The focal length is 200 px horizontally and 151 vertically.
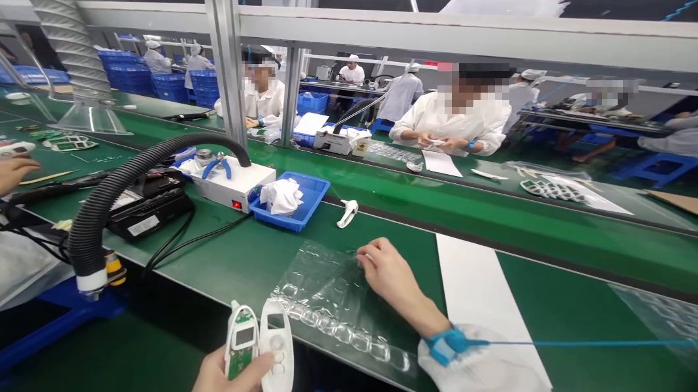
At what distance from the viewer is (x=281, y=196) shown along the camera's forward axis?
0.39 metres

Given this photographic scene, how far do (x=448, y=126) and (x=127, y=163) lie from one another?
49.76 inches

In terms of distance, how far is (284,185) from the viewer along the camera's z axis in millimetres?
404

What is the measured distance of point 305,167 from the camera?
931 mm

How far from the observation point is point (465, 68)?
91.7 cm

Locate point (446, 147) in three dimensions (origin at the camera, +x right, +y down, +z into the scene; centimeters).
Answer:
(42.6, -30.0, 103.8)

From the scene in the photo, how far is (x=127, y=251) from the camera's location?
320 mm

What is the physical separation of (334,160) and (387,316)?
2.394ft

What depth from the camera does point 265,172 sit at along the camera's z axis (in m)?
0.46

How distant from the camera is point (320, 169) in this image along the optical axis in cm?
95.1

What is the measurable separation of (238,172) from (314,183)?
21.5cm

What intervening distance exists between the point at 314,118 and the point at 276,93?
1.121ft

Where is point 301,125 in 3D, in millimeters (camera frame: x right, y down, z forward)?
(-233, -473, 962)

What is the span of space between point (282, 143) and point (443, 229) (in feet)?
2.29

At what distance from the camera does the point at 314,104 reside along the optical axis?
2.85 metres

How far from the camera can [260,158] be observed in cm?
144.8

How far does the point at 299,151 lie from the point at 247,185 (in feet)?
1.73

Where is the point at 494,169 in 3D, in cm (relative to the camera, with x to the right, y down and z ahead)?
(67.1, -17.9, 117.0)
